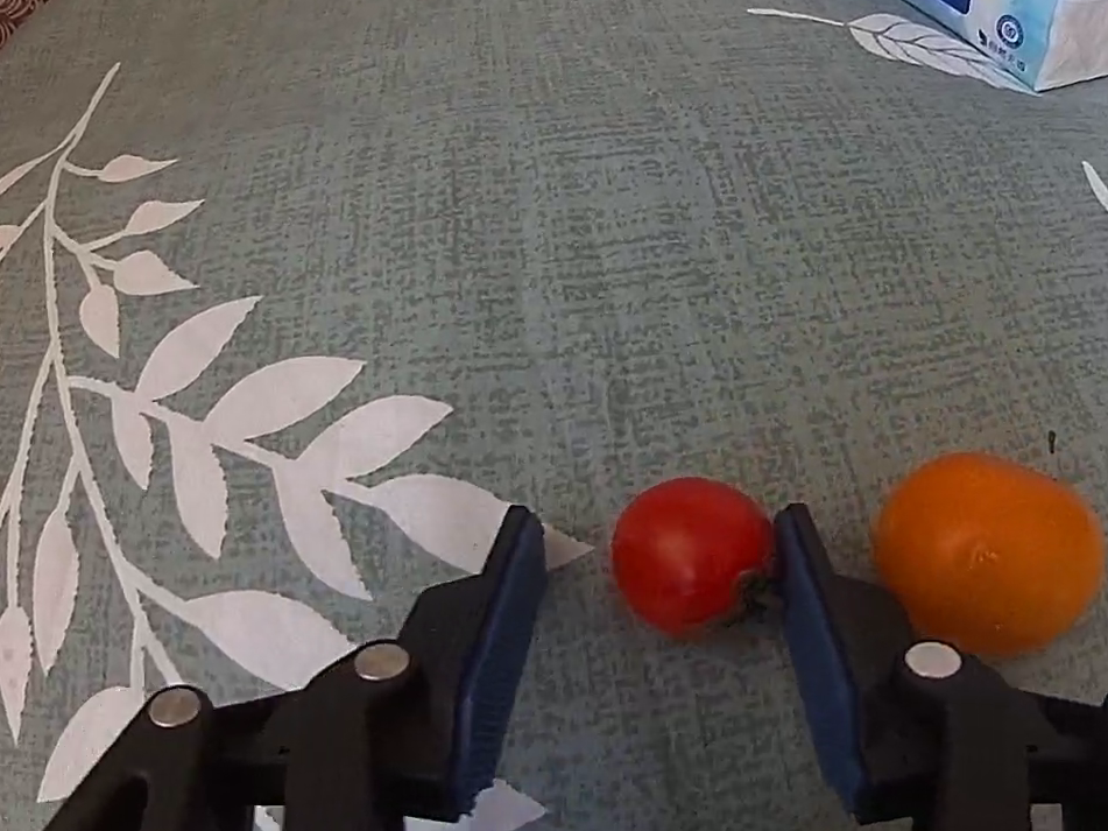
How wide should I open the fingers to get around the small red tomato at [693, 537]?
Around 2.3 cm across.
